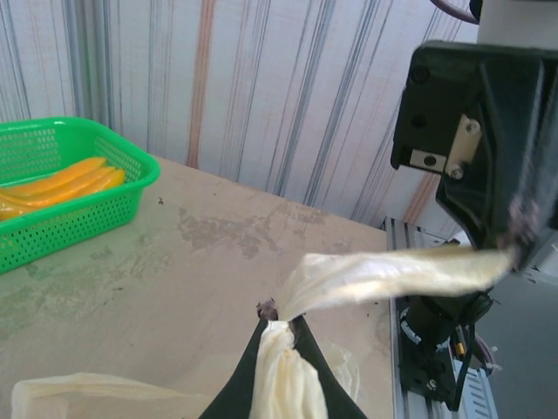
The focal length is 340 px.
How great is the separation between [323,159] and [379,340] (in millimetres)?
396

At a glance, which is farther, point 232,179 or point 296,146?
point 232,179

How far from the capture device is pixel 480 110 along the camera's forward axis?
13.1cm

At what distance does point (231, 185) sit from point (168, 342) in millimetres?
392

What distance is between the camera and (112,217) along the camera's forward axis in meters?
0.51

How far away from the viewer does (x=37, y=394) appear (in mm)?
325

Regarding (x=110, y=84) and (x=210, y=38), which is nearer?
(x=210, y=38)

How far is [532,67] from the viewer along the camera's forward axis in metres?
0.12

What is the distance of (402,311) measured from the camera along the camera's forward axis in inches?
20.50

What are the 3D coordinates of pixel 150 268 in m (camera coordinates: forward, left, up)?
(0.490, 0.181, -0.088)

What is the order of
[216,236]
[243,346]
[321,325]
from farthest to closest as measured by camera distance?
1. [216,236]
2. [321,325]
3. [243,346]

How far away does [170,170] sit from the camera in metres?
0.73

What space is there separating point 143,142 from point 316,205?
0.45 meters

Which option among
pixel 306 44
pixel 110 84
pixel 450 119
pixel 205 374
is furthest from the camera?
pixel 110 84

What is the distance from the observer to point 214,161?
0.81 metres

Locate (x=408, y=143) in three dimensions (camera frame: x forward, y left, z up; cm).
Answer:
(17.2, -6.8, 3.2)

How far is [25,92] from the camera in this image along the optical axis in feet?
2.11

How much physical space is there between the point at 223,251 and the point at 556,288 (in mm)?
657

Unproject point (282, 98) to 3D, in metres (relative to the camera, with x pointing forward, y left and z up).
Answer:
(0.699, -0.015, 0.224)

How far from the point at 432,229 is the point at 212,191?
19.20 inches

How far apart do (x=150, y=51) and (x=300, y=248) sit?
52.2 cm

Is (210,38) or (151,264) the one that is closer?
(151,264)

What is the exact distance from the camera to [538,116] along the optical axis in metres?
0.12
